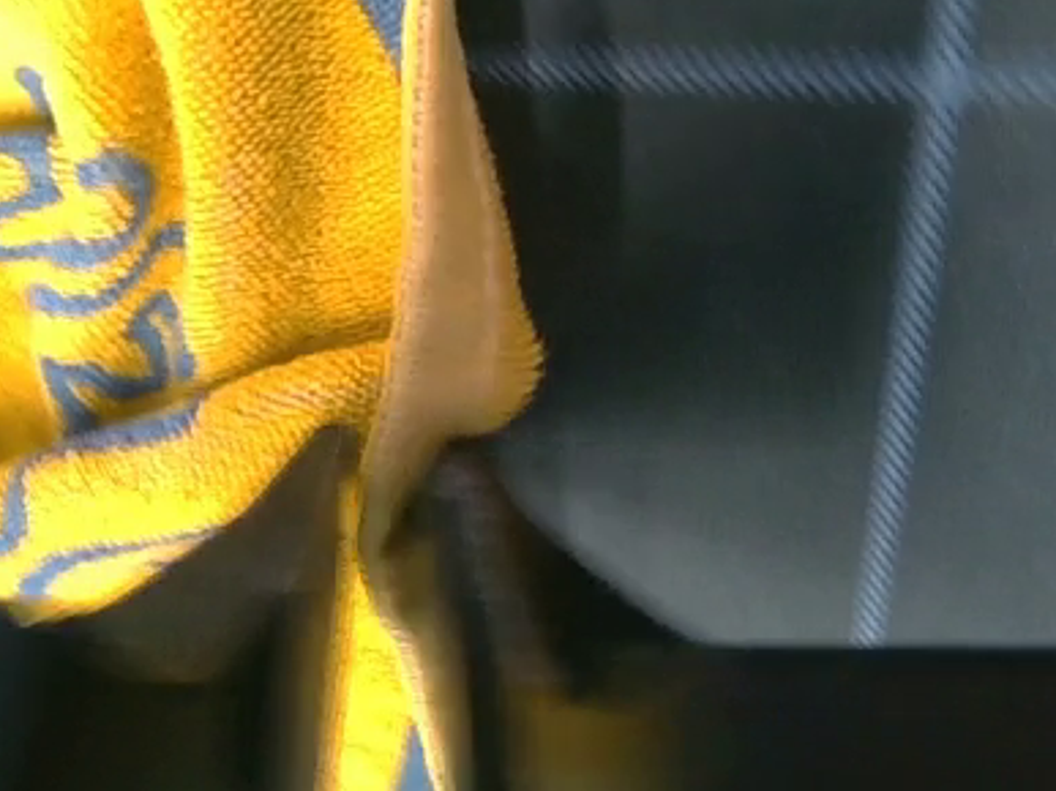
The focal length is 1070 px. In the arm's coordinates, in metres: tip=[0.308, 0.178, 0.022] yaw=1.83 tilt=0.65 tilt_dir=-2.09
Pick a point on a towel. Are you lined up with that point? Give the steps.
Towel: at (148, 216)
Going straight down, the gripper lands at: (417, 430)
Error right in the picture ~ -0.035 m
Error up in the picture ~ 0.032 m
Picture right, in the arm's axes = (cos(yaw), sin(yaw)) = (cos(1.83), sin(1.83)) = (-0.256, 0.967)
Picture up, in the arm's axes = (-sin(yaw), cos(yaw)) = (-0.967, -0.256)
Move = error right * picture right + error up * picture up = -0.035 * (-0.256, 0.967) + 0.032 * (-0.967, -0.256) = (-0.022, -0.042) m
Goal = tip + move = (0.308, 0.178) + (-0.022, -0.042) = (0.286, 0.136) m
Length of the move = sqrt((-0.022)**2 + (-0.042)**2) = 0.047 m
Lined up (within 0.02 m)? 0.047 >= 0.02, so no
